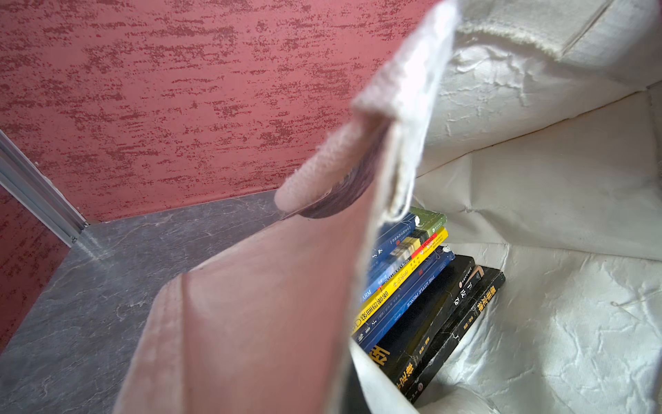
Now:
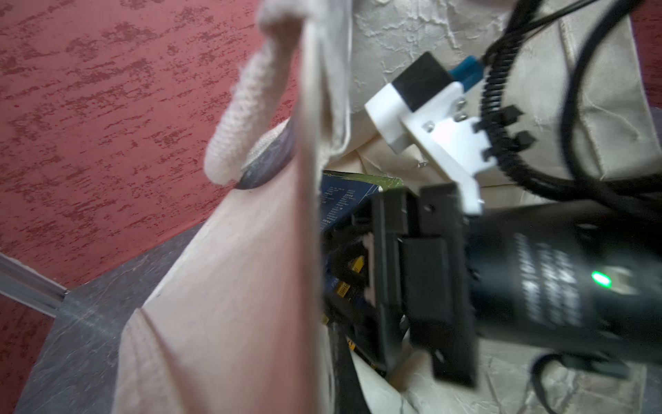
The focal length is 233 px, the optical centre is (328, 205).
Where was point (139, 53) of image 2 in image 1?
[229, 20]
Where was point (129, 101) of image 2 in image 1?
[204, 63]
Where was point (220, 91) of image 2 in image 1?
[291, 80]
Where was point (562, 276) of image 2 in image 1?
out of view
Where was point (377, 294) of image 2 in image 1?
moved
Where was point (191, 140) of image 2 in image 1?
[248, 118]
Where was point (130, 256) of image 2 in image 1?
[154, 208]
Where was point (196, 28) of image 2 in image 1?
[290, 12]
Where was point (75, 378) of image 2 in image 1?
[81, 320]
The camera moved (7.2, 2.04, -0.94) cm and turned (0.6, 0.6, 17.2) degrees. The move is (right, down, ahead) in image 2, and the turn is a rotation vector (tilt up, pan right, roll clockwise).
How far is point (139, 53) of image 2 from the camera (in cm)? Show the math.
Match in image 1: (229, 20)
Lens distortion: small, but non-square pixels can throw off triangulation
Depth by eye ≈ 36.4 cm
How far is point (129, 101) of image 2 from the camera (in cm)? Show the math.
Match in image 1: (204, 63)
Lens distortion: small, but non-square pixels can throw off triangulation
Depth by eye ≈ 38.8 cm
